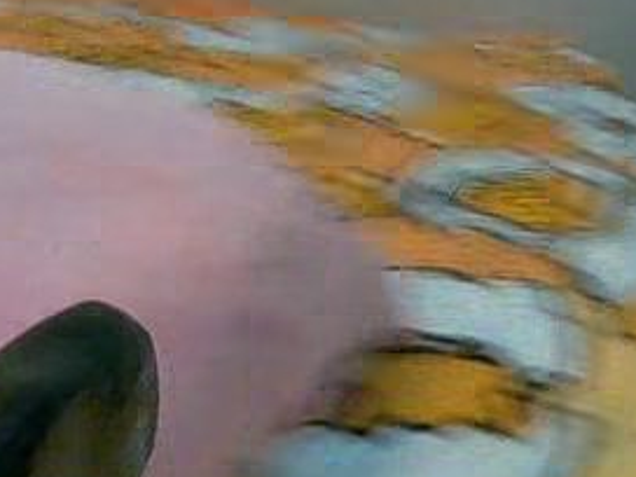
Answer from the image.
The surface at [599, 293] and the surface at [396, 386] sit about 200mm from each other.
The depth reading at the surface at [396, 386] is 434mm.
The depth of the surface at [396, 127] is 882mm.
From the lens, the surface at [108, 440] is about 88mm away.
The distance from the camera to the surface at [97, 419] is 85mm.
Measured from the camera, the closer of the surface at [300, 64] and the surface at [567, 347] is the surface at [567, 347].
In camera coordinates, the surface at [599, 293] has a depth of 575mm.
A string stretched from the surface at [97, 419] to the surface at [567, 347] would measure 448mm.
